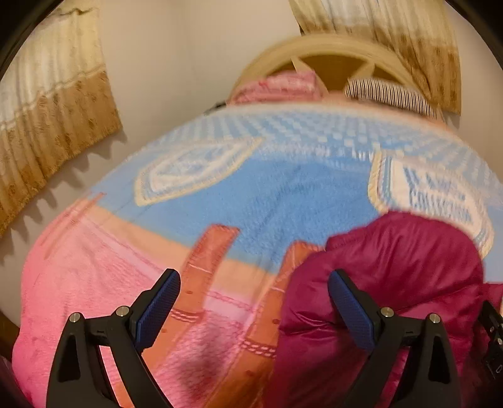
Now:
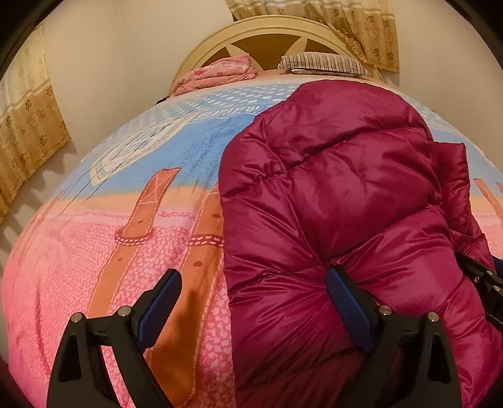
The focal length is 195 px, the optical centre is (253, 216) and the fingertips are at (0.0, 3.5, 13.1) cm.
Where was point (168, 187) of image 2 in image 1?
[224, 255]
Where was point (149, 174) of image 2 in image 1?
[203, 225]
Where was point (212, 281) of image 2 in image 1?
[260, 389]
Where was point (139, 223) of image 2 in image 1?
[188, 293]
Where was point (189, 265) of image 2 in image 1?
[240, 371]
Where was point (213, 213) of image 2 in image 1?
[273, 318]
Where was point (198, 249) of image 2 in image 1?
[252, 357]
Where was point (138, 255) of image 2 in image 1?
[185, 337]
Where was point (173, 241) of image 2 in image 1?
[225, 334]
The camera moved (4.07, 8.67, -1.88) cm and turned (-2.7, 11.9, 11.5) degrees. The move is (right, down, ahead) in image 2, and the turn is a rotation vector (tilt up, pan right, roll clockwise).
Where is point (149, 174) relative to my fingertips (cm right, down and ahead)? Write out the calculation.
In image 1: (203, 225)
Lens distortion: too large to triangulate
Depth ≈ 27.5 cm
Right of the camera ≈ -16.7 cm
Down from the camera ≈ -6.7 cm
Offset = (right, down, depth) - fingertips = (-16.7, -6.7, 27.5) - (0.0, 3.5, 13.1) = (-16.7, -10.2, 14.4) cm
Between the fingers? no
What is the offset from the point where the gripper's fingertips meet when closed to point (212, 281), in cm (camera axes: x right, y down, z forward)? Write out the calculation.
In image 1: (260, 389)
Lens distortion: too large to triangulate
Depth ≈ 14.0 cm
Right of the camera ≈ -3.1 cm
Down from the camera ≈ 4.9 cm
Offset = (right, down, depth) - fingertips = (-3.1, 4.9, 14.0) - (0.0, 3.5, 13.1) = (-3.1, 1.4, 0.9) cm
Between the fingers? maybe
